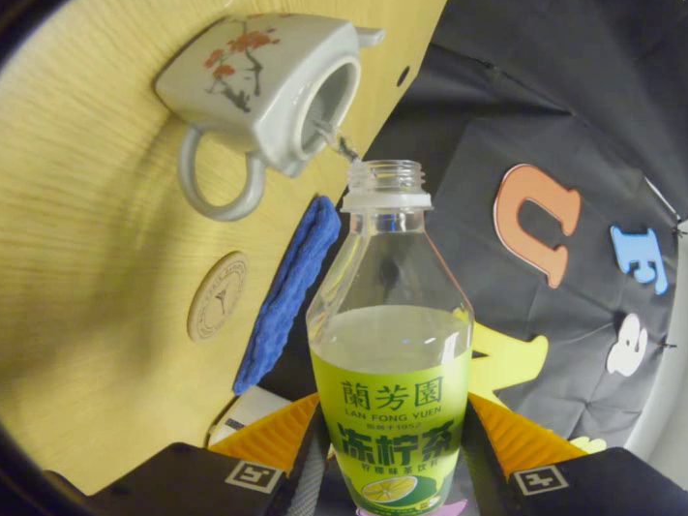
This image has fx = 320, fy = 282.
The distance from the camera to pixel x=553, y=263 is seven hundred twenty-one millimetres.
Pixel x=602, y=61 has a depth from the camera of four hundred fifty-five millimetres.
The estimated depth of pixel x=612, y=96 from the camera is five hundred seventy millimetres.
